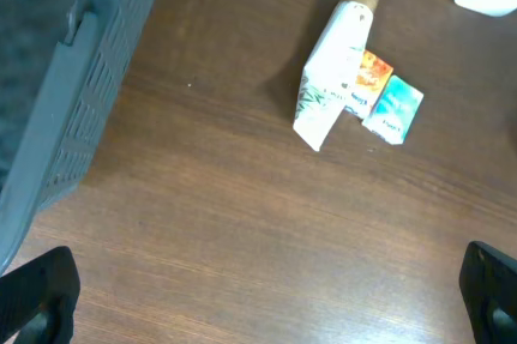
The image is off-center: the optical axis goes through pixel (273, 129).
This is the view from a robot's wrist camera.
What is the position of the teal packet in metres, measured from the camera along the axes x right, y down, z forward? Answer: (0.146, -0.011, 0.488)
